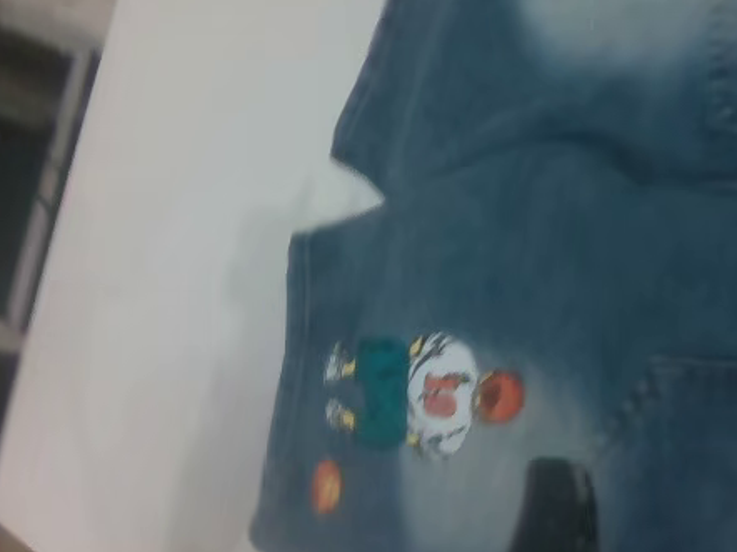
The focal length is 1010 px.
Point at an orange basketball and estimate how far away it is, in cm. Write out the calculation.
Location: (329, 476)
Edge pixels: (326, 461), (326, 512)
Size in pixels = 512 - 461 = 51 px
Real size ≈ 2.8 cm
Depth = focal length · real size / size in pixels = 1010 · 2.8 / 51 = 55.5 cm
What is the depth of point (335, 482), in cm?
55.8
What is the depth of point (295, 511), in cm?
57.8
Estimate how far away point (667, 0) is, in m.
0.45
